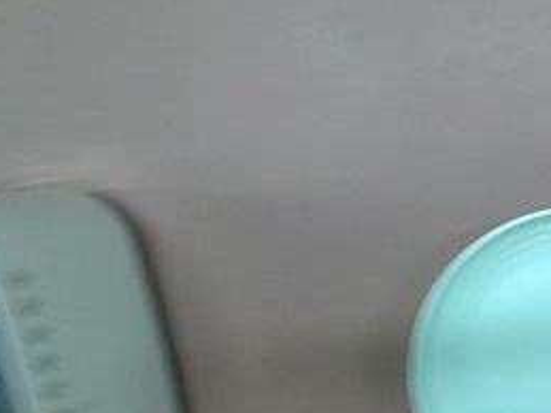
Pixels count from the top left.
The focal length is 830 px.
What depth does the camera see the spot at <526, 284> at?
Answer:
47.9 cm
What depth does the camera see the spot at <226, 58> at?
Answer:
52.1 cm
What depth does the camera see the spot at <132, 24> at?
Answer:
53.3 cm
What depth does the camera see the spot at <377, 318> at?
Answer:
50.7 cm
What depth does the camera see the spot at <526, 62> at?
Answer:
47.8 cm
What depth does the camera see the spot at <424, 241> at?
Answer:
49.8 cm
